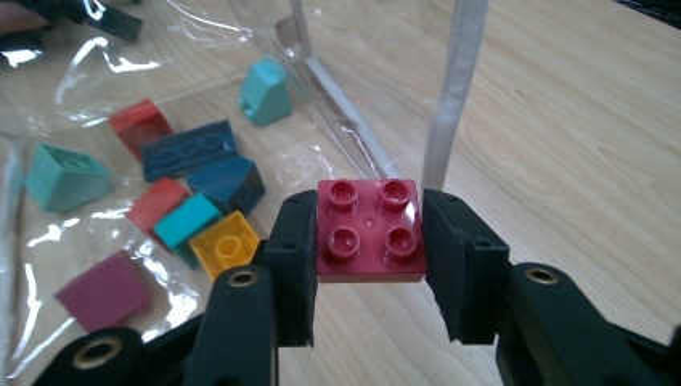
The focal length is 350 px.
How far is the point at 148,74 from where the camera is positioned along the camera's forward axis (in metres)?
0.312

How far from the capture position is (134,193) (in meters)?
0.239

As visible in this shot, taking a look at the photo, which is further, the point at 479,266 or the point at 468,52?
the point at 468,52

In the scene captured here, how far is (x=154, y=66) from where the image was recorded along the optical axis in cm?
31.8

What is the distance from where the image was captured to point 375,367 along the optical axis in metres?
0.176

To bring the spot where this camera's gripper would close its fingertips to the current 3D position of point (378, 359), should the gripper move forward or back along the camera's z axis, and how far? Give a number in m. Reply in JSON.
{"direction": "forward", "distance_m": 0.065}

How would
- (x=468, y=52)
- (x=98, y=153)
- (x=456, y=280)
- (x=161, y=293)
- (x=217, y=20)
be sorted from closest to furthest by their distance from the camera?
(x=456, y=280), (x=468, y=52), (x=161, y=293), (x=98, y=153), (x=217, y=20)

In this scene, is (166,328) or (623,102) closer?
(166,328)

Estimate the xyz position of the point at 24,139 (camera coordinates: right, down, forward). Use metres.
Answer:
(-0.243, -0.042, 0.268)

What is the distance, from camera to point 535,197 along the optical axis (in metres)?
0.228

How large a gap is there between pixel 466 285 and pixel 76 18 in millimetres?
380

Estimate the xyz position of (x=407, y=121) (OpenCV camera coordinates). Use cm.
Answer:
(5.2, -5.5, 26.9)

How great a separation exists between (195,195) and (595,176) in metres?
0.258

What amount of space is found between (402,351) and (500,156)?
151 millimetres

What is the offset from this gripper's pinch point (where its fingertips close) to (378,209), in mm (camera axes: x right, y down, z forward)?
(4, -1, 1)

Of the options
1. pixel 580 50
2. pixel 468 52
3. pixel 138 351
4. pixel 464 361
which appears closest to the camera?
pixel 138 351

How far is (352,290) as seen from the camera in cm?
19.8

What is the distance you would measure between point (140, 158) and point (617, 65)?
39.1 centimetres

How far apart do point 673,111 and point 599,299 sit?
181mm

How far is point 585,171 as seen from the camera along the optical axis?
238mm

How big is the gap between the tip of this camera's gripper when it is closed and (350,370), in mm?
104

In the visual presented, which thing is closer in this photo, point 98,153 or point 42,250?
point 42,250

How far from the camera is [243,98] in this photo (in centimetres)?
26.9

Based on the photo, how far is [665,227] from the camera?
0.213 meters

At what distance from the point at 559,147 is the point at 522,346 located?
0.229m

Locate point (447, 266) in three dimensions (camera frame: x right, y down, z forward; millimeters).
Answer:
(25, 17, 83)

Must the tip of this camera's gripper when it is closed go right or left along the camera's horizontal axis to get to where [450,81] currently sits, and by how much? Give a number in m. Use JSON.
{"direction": "right", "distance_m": 0.031}
